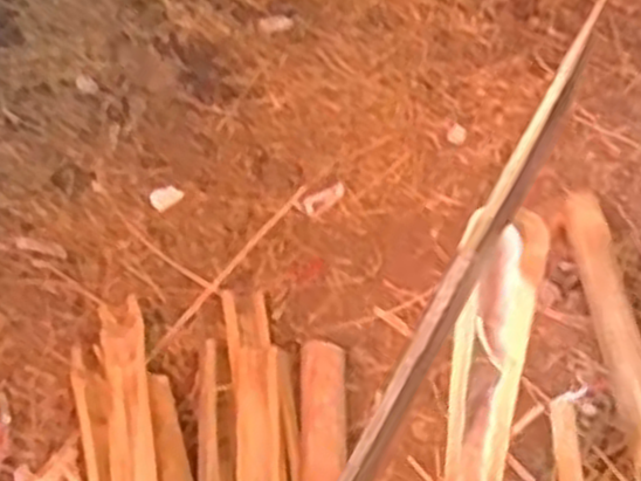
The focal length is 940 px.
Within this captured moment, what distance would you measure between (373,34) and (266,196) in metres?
0.241

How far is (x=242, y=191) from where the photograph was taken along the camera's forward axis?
38.85 inches

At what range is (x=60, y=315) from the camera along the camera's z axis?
912mm

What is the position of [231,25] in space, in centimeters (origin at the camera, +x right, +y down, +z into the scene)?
(-9.8, -24.3, 110.5)

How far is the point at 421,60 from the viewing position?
3.465 feet

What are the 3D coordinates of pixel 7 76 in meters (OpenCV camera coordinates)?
(-0.337, -0.176, 1.085)

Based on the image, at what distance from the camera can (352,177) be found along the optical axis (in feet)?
3.216

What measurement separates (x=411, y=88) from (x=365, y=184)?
0.133 meters

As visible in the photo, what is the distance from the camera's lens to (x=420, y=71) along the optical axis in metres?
1.044

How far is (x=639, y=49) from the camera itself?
1.053 metres

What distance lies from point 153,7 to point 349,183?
0.323m

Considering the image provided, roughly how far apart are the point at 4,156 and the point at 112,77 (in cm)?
14.6

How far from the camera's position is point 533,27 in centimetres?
108.2

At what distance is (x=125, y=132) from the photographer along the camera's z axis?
3.383ft

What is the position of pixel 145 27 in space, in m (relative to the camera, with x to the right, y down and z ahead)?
(-0.191, -0.235, 1.094)

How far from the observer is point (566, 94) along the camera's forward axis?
0.405 metres
